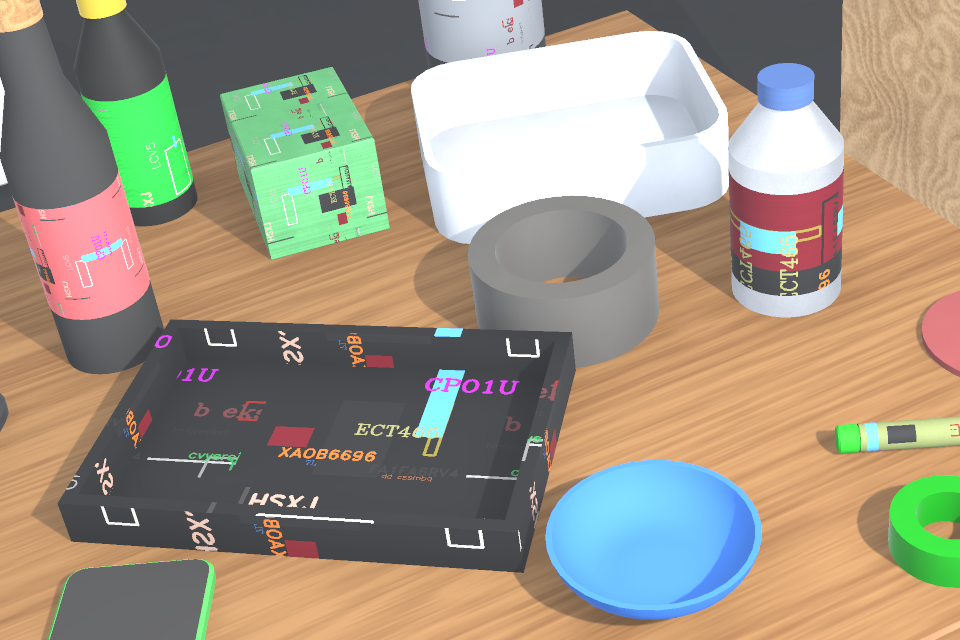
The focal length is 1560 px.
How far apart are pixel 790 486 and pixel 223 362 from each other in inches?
13.34

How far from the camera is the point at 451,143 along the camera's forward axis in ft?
3.589

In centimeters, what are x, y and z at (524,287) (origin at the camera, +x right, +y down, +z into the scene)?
(2.5, -1.8, 85.9)

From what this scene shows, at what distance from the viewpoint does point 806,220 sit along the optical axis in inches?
33.54

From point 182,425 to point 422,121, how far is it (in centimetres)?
27.7

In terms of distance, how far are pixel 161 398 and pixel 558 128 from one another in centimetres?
36.2

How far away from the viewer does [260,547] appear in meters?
0.777

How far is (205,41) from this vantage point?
2.823m

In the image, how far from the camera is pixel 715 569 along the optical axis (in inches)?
28.70

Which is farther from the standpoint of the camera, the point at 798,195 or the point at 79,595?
the point at 798,195

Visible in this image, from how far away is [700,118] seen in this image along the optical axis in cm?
105.2

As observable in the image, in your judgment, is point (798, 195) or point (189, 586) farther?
point (798, 195)

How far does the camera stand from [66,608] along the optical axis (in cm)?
75.3

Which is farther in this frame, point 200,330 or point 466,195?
point 466,195

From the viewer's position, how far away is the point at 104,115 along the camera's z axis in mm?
1008

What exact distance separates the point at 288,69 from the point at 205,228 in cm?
169.2

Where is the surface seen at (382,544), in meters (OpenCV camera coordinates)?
(-0.047, 0.109, 0.757)

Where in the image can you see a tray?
[331, 444]
